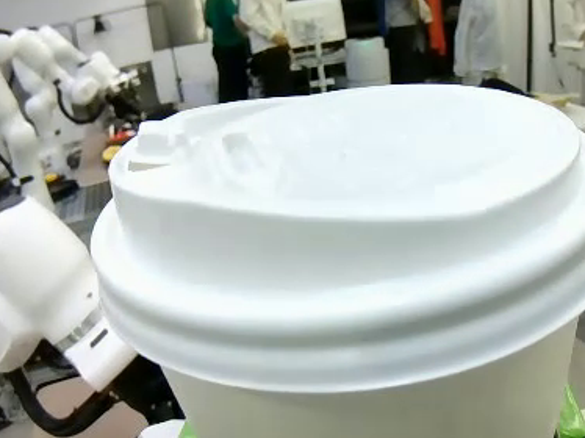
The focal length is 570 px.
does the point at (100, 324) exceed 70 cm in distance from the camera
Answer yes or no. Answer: No.
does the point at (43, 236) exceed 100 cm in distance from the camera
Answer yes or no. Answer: No.
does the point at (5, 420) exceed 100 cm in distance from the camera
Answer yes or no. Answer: Yes.
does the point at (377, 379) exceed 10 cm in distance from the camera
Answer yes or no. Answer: No.
